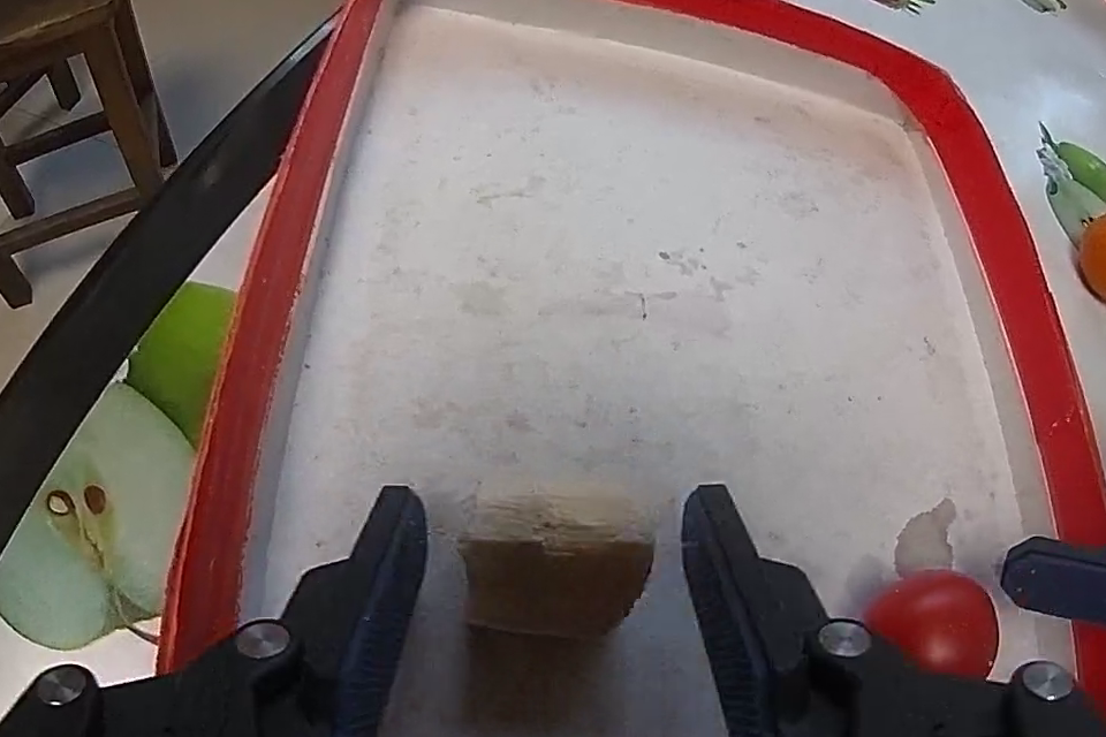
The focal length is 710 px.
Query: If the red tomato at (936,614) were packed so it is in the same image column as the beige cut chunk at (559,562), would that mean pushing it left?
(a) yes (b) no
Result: (a)
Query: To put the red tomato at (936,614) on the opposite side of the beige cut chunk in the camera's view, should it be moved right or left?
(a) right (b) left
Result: (b)
